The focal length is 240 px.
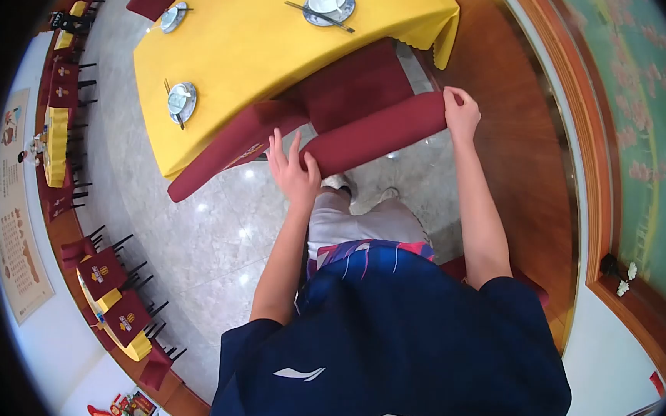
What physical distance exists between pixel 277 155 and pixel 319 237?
26.9cm

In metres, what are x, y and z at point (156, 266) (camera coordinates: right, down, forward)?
(-2.058, 0.668, 2.094)

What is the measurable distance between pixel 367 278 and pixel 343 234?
0.753ft

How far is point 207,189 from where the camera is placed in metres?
1.660

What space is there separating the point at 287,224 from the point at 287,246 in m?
0.047

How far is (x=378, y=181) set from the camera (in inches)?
54.21

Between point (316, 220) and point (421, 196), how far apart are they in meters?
0.917

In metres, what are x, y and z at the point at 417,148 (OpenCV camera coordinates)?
(0.511, -0.367, 1.352)

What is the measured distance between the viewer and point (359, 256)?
1.509ft

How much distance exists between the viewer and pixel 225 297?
1902 mm

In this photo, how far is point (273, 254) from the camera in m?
0.453

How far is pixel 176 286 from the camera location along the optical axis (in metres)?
2.098

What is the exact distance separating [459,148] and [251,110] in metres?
0.454

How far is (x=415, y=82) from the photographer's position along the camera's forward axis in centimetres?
115.3

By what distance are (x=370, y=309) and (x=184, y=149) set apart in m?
0.870

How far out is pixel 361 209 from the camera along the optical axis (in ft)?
4.866

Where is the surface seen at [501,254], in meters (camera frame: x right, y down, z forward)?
(0.283, 0.080, 0.320)

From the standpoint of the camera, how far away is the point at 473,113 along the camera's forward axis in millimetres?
370
